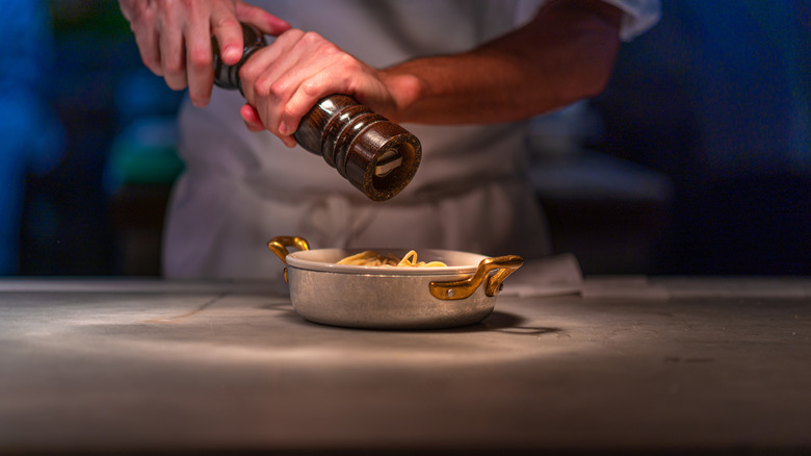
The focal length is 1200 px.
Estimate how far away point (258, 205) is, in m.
1.275
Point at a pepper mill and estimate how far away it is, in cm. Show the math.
Location: (343, 132)
Edges: (212, 43), (410, 180)
Apparent size = sqrt((410 - 212)**2 + (180 - 43)**2) = 241 px
True size ~ 18.1 cm
Distance = focal length * true size / apparent size = 1200 * 18.1 / 241 = 90.1 cm
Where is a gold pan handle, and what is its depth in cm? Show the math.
Location: (478, 279)
Edges: (434, 296), (523, 260)
Apparent size = sqrt((523 - 434)**2 + (296 - 260)**2) = 96 px
True size ~ 7.0 cm
Distance = focal length * true size / apparent size = 1200 * 7.0 / 96 = 87.5 cm
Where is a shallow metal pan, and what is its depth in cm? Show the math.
Location: (392, 286)
Edges: (288, 282), (498, 290)
Apparent size = sqrt((498 - 288)**2 + (290 - 282)**2) = 210 px
True size ~ 15.3 cm
Distance = focal length * true size / apparent size = 1200 * 15.3 / 210 = 87.4 cm
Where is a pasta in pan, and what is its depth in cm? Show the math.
Location: (389, 260)
Edges: (338, 261), (446, 264)
Apparent size = sqrt((446 - 338)**2 + (264 - 261)**2) = 108 px
True size ~ 8.5 cm
Distance = focal length * true size / apparent size = 1200 * 8.5 / 108 = 94.4 cm
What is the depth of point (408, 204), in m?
1.266
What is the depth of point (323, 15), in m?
1.241
